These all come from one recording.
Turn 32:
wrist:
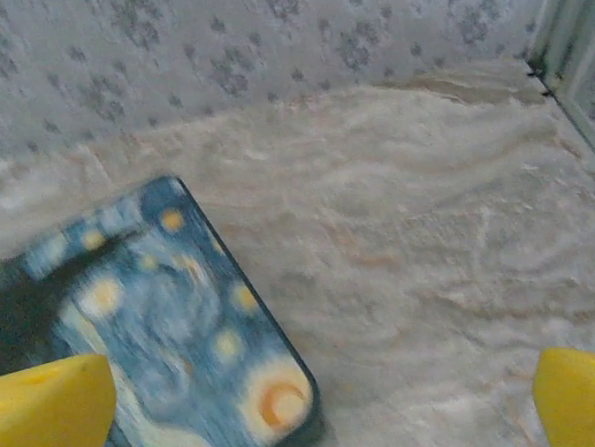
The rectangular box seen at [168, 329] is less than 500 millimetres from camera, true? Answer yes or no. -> yes
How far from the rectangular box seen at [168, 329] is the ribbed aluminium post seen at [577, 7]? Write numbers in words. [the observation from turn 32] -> four hundred thirty-one millimetres
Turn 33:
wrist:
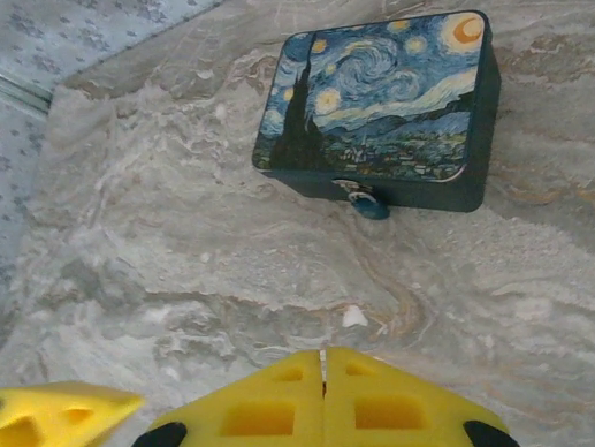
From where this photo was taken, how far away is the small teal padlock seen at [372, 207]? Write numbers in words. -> three hundred fifty-eight millimetres
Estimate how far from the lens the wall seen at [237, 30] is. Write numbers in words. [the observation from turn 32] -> three hundred sixty-one millimetres
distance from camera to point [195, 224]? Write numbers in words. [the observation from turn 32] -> two hundred sixty millimetres
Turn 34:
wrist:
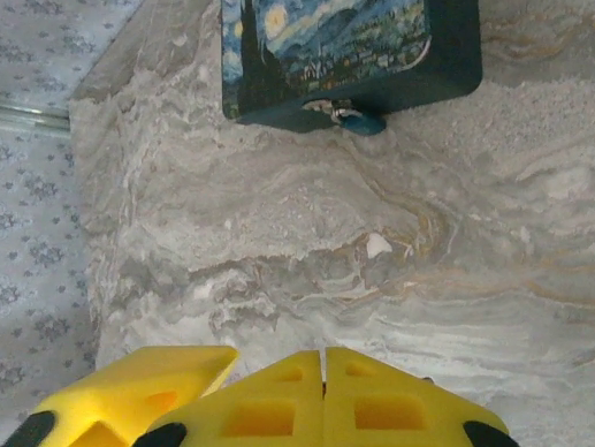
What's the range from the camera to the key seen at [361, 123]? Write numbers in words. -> three hundred thirteen millimetres
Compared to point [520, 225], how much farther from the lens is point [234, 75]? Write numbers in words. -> seventy-two millimetres
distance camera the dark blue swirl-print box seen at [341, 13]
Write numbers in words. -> two hundred sixty-one millimetres
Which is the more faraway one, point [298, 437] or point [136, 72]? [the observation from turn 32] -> point [136, 72]
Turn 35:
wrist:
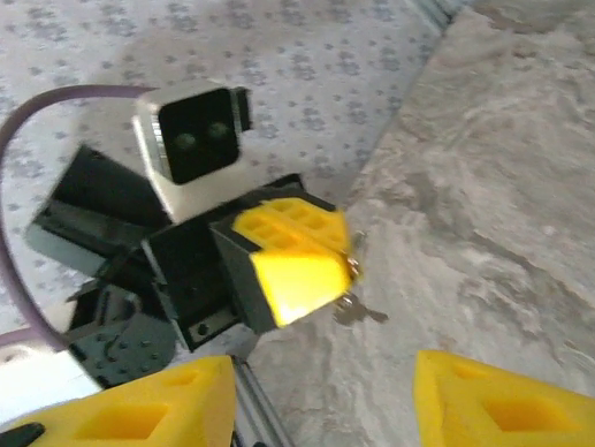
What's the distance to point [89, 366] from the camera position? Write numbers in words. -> two hundred ninety-two millimetres
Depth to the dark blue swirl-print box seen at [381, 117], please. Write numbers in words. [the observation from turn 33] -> three hundred seventeen millimetres
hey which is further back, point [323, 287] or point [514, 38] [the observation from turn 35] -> point [514, 38]
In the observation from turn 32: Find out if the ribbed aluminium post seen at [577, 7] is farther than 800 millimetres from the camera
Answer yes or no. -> no
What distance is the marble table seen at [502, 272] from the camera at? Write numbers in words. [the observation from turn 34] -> two hundred sixty-eight millimetres
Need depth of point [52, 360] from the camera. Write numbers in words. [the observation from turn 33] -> five hundred fifty-three millimetres
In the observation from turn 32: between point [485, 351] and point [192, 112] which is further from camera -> point [192, 112]
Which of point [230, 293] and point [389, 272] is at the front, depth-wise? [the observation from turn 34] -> point [389, 272]
